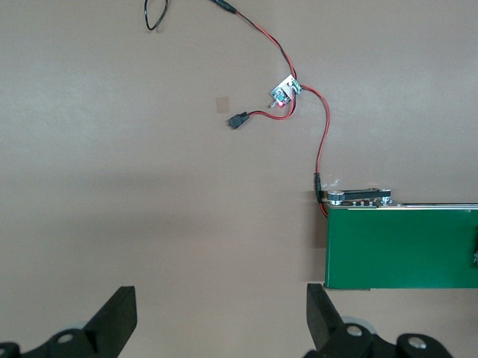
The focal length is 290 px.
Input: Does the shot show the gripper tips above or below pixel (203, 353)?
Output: above
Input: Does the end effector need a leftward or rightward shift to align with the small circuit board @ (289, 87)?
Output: right
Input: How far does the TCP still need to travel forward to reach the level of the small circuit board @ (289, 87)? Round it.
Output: 0.38 meters
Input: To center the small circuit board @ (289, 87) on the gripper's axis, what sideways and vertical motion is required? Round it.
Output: right: 0.10 meters / up: 0.20 meters
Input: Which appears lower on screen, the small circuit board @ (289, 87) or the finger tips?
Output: the finger tips
